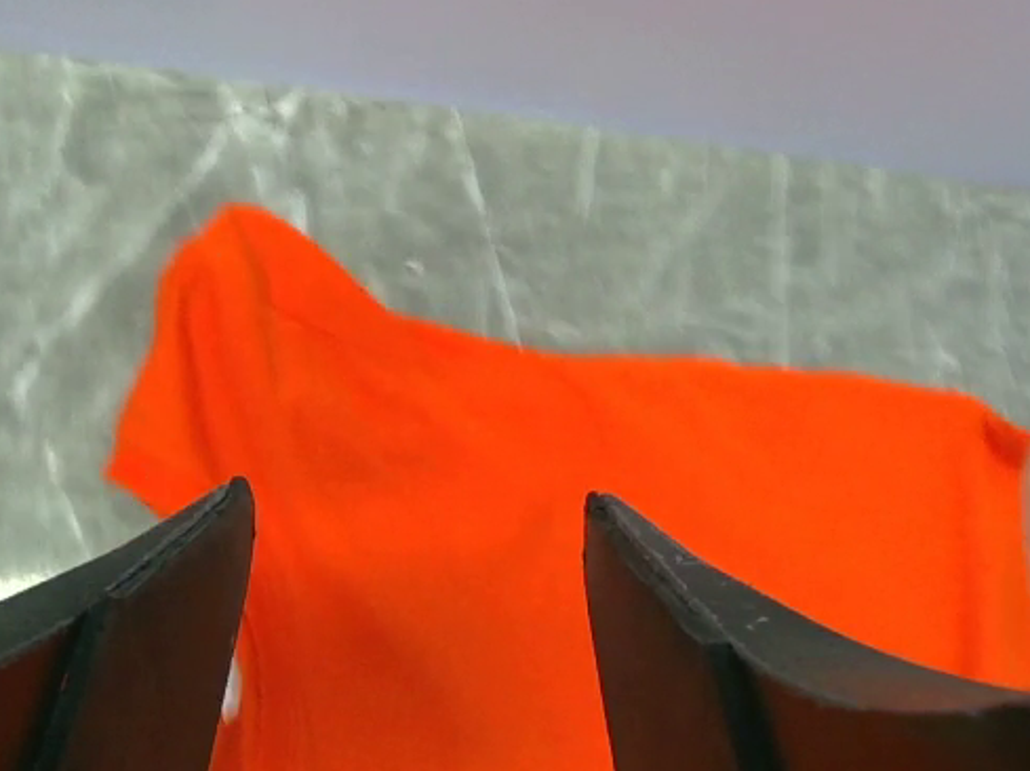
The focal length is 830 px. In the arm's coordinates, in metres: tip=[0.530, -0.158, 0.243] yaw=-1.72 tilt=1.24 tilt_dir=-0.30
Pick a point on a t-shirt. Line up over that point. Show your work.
T-shirt: at (413, 757)
Going straight down, the gripper lands at: (222, 604)
Offset right in the picture ≈ 0.088 m
Offset up in the picture ≈ -0.061 m
Picture right, in the arm's axes = (cos(yaw), sin(yaw)) = (cos(-1.72), sin(-1.72)) = (-0.149, -0.989)
Picture up, in the arm's axes = (-sin(yaw), cos(yaw)) = (0.989, -0.149)
Move = offset right × picture right + offset up × picture up = 0.088 × (-0.149, -0.989) + (-0.061) × (0.989, -0.149) = (-0.073, -0.078) m
Goal = tip + move = (0.530, -0.158) + (-0.073, -0.078) = (0.457, -0.236) m
Length of the move = √((-0.073)² + (-0.078)²) = 0.107 m
Lined up to begin with (within 0.02 m)? 0.107 ≥ 0.02, so no
